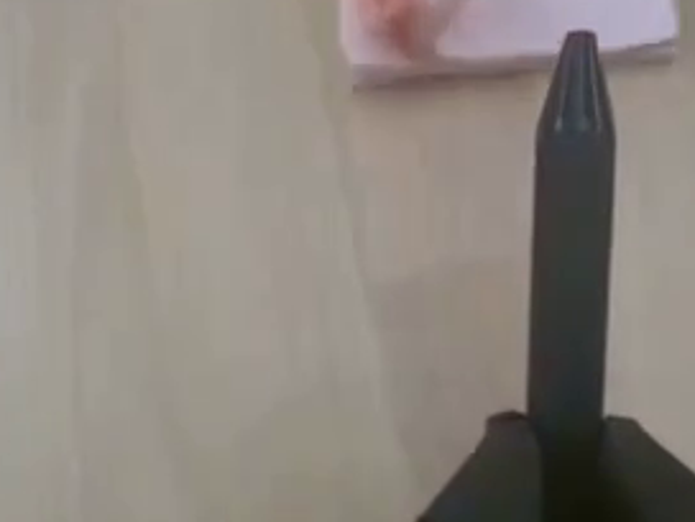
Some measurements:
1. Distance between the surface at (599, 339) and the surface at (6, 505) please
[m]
0.138 m
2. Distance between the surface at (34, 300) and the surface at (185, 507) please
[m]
0.058 m
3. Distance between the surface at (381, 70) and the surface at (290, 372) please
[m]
0.068 m
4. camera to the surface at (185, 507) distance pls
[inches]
6.9 in
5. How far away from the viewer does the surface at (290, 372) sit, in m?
0.179 m
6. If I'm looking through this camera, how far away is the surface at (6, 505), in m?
0.182 m
